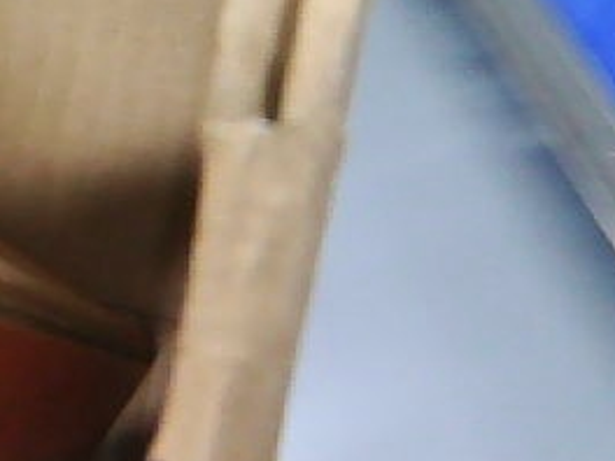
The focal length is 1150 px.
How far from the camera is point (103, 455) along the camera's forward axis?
169mm

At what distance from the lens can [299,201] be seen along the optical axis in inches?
3.17

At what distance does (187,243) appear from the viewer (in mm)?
221

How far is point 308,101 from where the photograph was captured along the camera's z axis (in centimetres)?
8.4

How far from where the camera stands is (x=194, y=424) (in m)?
0.08

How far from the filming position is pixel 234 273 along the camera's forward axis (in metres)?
0.08

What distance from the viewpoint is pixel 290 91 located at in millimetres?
84

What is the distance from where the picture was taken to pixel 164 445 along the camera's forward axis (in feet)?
0.25
